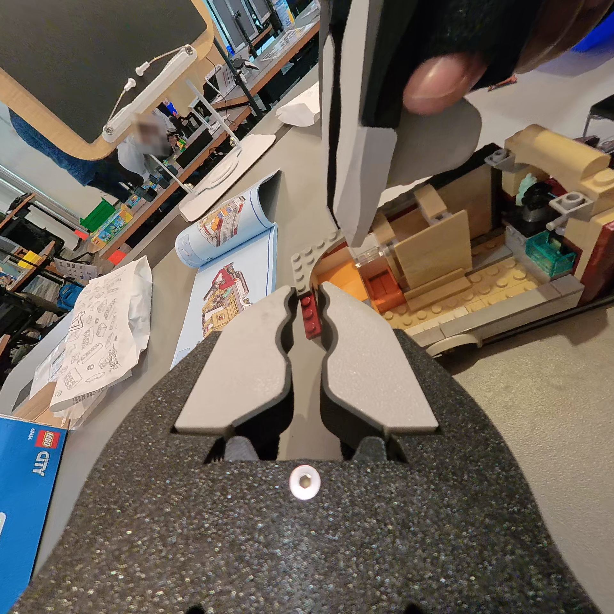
Depth reading at the model @ column 465, row 275? A rough figure will do.
0.14 metres
Depth reading at the spot at column 557, row 249? A rough figure will do.
0.11 metres
Depth reading at the spot at column 138, row 183? A rough figure will do.
1.96 metres
Depth reading at the spot at column 603, row 129? A rough figure will do.
0.16 metres
Depth reading at the spot at column 206, row 166? A rough figure will do.
1.57 metres
